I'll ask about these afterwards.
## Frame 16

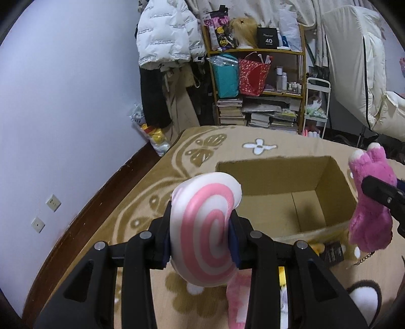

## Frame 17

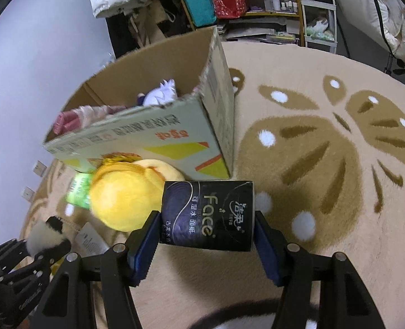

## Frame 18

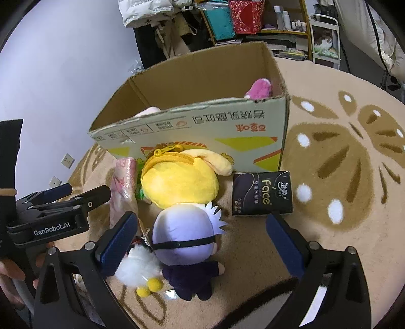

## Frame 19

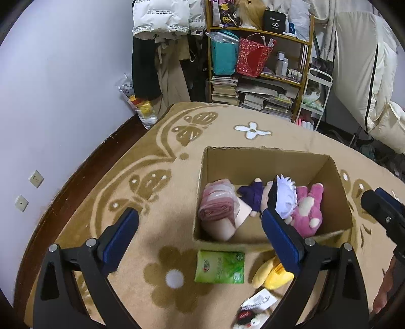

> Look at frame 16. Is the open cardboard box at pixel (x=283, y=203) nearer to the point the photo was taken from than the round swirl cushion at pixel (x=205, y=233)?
no
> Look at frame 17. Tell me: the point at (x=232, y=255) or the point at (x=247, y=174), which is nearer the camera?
the point at (x=232, y=255)
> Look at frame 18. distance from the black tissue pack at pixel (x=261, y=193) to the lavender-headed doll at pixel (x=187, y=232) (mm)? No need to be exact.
83 mm
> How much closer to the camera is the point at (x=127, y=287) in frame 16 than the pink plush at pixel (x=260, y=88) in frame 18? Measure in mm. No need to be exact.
133 mm
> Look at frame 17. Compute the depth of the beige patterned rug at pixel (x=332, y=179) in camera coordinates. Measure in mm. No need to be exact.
142 mm
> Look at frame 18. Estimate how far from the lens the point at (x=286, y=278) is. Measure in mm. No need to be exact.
112 mm
